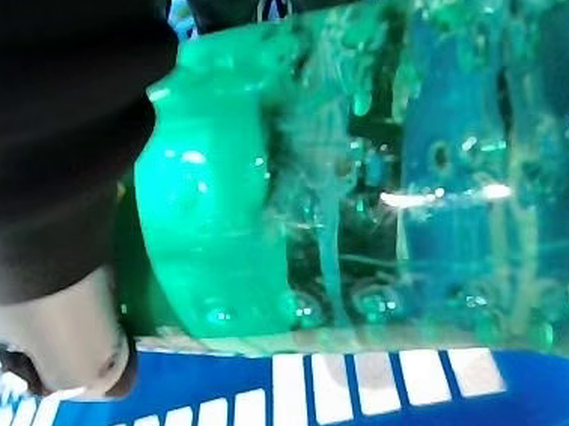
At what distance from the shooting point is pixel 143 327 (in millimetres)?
105

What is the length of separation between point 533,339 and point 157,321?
0.240 feet

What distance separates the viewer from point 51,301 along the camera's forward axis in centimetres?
7.9

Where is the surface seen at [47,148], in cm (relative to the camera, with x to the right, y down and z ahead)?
(-2.8, -0.8, 5.5)

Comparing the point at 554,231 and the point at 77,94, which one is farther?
the point at 554,231

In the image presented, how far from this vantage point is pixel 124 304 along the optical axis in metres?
0.10

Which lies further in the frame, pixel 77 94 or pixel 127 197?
pixel 127 197

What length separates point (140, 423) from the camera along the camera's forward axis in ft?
0.72

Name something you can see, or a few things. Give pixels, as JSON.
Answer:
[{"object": "bottle", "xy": [459, 175]}]

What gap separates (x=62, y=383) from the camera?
94 mm

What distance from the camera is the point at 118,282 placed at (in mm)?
100

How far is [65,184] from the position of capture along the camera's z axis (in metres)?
0.06

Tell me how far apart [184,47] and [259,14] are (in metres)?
0.02

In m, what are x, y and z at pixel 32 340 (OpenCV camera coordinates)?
(-0.047, 0.024, 0.083)

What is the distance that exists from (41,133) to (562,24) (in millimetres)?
69

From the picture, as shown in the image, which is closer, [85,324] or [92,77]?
[92,77]

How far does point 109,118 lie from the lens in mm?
60
